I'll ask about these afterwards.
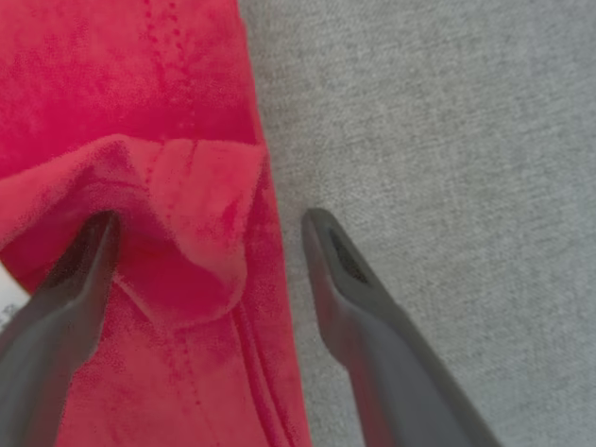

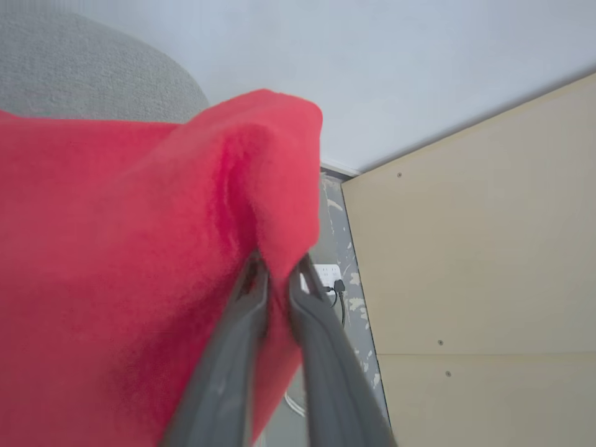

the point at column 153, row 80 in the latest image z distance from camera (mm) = 234
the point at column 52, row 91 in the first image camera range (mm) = 83
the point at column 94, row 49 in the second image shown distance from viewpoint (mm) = 194
